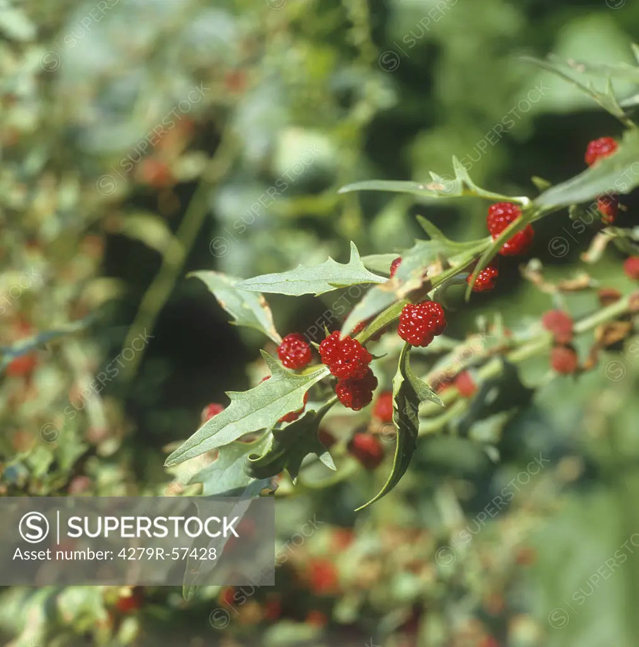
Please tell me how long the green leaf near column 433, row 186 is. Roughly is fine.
Roughly 0.05 metres.
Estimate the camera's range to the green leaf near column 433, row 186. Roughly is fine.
It's about 0.33 metres away.
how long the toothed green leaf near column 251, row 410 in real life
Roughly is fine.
About 0.05 metres.
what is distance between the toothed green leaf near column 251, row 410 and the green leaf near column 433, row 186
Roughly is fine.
Roughly 0.08 metres in a straight line.
